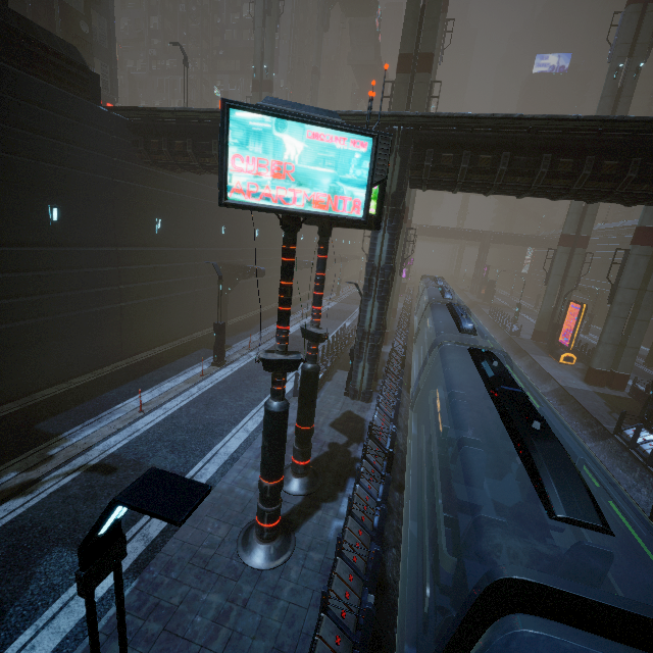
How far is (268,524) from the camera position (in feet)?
25.4

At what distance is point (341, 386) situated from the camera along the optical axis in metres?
17.5

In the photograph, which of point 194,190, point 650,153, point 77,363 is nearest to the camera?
point 650,153

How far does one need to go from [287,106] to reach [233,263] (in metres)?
19.8

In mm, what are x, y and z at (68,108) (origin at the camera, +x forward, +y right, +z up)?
(12930, -10202, 8627)

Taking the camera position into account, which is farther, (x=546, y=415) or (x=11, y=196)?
(x=11, y=196)

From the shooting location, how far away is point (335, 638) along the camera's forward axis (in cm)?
593

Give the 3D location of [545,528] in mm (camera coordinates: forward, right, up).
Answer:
(5191, 3480, -3204)

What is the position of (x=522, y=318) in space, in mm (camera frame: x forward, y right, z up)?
(43875, 26394, 1028)

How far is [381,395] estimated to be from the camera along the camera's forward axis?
15258 millimetres

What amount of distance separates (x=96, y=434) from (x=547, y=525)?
43.4 feet

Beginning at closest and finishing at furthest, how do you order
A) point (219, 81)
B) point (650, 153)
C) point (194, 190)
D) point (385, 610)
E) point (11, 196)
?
point (385, 610), point (650, 153), point (11, 196), point (194, 190), point (219, 81)

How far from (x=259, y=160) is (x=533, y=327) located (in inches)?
1682

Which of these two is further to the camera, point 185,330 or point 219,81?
point 219,81

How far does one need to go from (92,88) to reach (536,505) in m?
20.9

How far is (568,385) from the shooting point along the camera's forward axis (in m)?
21.4

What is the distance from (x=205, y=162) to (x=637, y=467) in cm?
2327

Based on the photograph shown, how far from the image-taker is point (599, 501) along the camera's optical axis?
12.5m

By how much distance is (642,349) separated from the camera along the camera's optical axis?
3391 centimetres

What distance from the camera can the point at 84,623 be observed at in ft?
20.3

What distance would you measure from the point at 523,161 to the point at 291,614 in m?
15.1

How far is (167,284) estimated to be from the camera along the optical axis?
19.8m
